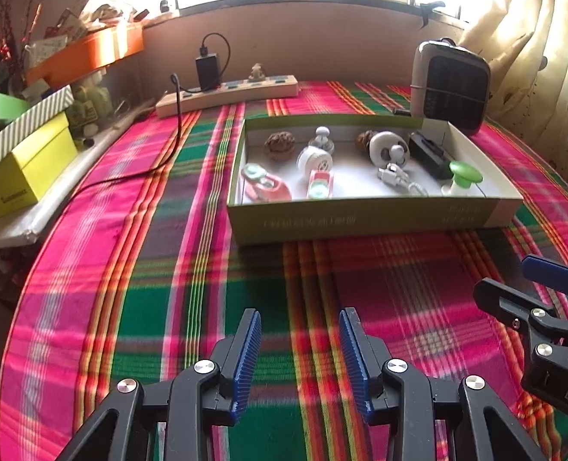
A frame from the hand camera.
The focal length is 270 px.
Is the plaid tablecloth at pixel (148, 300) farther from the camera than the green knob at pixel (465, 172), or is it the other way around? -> The green knob
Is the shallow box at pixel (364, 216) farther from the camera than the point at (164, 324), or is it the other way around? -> The shallow box at pixel (364, 216)
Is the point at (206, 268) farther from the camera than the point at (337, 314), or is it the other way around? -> The point at (206, 268)
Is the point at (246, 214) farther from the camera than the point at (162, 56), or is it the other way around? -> The point at (162, 56)
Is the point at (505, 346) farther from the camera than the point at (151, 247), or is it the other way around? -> The point at (151, 247)
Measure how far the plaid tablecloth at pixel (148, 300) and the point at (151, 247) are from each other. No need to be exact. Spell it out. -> Five centimetres
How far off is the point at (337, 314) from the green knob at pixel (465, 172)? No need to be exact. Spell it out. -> Sixteen centimetres
